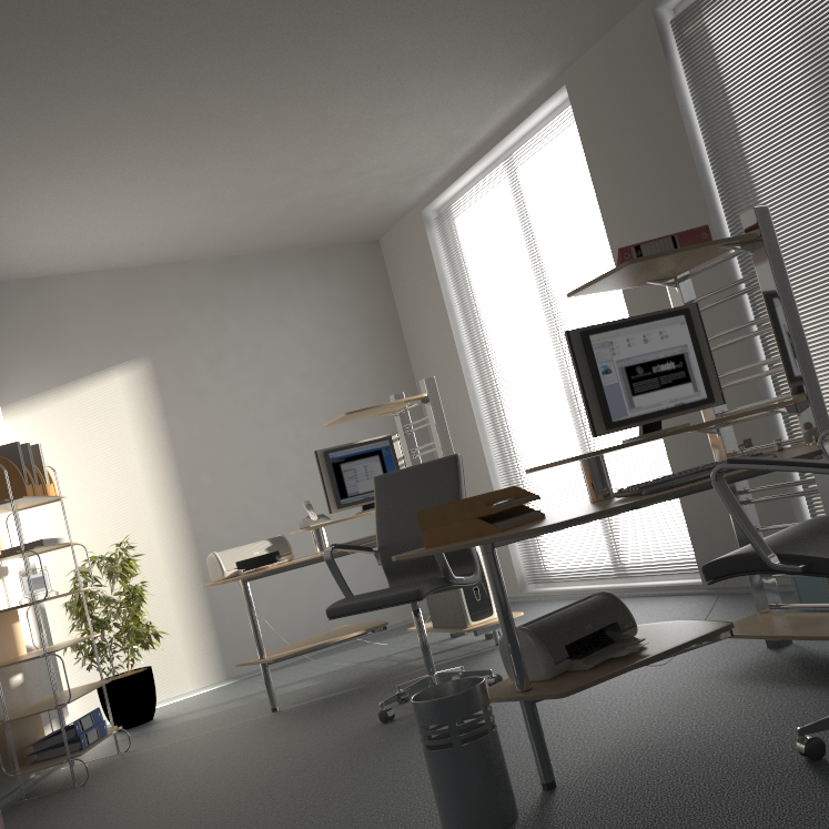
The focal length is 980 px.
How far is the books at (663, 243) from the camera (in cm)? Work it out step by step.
Endpoints: (616, 257), (710, 232)
Real size ≈ 35.0 cm
Size in pixels = √((710 - 616)² + (257 - 232)²) = 97 px
Depth = focal length × real size / size in pixels = 980 × 35.0 / 97 = 353.6 cm
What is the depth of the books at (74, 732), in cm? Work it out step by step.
Endpoints: (37, 758), (106, 720)
Real size ≈ 38.8 cm
Size in pixels = √((106 - 37)² + (758 - 720)²) = 79 px
Depth = focal length × real size / size in pixels = 980 × 38.8 / 79 = 481.3 cm
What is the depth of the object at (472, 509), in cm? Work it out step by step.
Endpoints: (421, 527), (538, 495)
Real size ≈ 37.2 cm
Size in pixels = √((538 - 421)² + (527 - 495)²) = 121 px
Depth = focal length × real size / size in pixels = 980 × 37.2 / 121 = 301.3 cm
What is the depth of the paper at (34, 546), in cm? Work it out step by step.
Endpoints: (1, 551), (68, 541)
Real size ≈ 34.5 cm
Size in pixels = √((68 - 1)² + (551 - 541)²) = 68 px
Depth = focal length × real size / size in pixels = 980 × 34.5 / 68 = 497.2 cm
